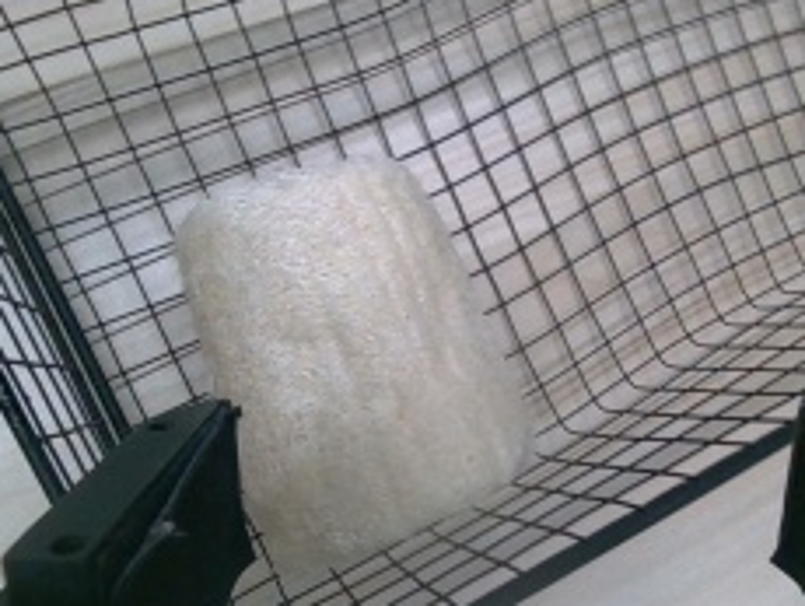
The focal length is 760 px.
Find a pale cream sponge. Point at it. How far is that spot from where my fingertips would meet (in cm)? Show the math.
Where the fingertips would meet: pixel (506, 446), depth ≈ 11.4 cm
Pale cream sponge: pixel (365, 373), depth ≈ 14.6 cm
Ahead = object depth - fingertip depth = 14.6 - 11.4 = 3.2 cm
Right of the fingertips ≈ -2.4 cm
Down from the fingertips ≈ -1.2 cm
Distance = √(ahead² + right² + down²) = √(3.2² + (-2.4)² + (-1.2)²) = 4.2 cm
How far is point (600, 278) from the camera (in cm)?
23.3
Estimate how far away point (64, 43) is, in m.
0.187
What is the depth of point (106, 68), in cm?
19.0
